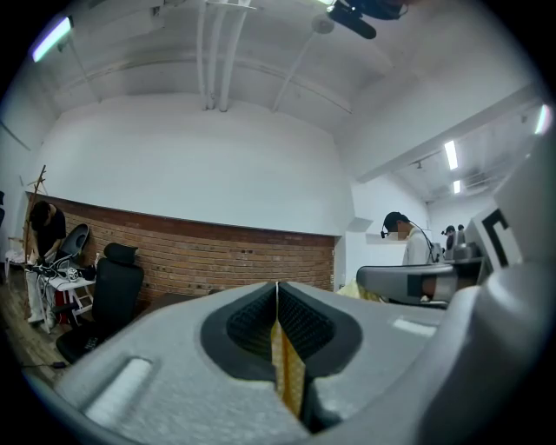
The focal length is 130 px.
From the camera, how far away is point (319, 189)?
153.5 cm

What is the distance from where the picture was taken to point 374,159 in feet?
4.181

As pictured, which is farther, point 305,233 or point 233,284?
point 305,233

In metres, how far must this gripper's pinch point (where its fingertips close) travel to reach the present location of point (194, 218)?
1.146

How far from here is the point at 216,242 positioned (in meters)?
1.142

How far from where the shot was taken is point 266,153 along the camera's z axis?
136.2 centimetres

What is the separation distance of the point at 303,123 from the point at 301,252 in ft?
6.091

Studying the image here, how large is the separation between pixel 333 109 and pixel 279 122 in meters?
0.825

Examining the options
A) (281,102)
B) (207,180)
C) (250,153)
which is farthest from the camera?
(281,102)

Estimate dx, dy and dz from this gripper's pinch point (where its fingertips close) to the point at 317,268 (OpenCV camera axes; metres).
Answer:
(0.460, 0.526, 1.365)

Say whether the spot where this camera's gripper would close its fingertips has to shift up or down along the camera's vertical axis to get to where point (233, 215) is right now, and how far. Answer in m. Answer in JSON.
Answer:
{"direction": "up", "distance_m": 0.101}

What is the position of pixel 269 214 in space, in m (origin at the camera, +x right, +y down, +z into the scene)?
(-0.081, -0.060, 1.247)

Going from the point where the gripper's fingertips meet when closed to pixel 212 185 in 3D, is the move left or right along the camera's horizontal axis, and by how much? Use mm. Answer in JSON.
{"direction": "left", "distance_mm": 607}

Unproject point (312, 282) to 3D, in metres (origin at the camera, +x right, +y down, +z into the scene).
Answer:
(0.397, 0.729, 1.418)

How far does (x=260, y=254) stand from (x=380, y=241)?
197.6 centimetres

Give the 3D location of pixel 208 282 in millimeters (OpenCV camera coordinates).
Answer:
(-632, 571, 1050)

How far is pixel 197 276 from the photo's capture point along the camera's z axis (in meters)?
1.023

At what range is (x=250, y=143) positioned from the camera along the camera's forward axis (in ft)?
4.313

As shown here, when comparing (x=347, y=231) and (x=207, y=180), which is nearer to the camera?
(x=207, y=180)

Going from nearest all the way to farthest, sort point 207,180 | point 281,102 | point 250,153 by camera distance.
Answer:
point 207,180
point 250,153
point 281,102

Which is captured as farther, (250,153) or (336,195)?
(336,195)

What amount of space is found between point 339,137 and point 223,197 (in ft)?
6.462

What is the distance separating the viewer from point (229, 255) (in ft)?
3.818

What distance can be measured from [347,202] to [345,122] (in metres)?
1.366

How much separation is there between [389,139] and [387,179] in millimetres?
1783

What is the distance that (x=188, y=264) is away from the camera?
1.012 metres

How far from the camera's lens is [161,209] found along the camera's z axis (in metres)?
0.901
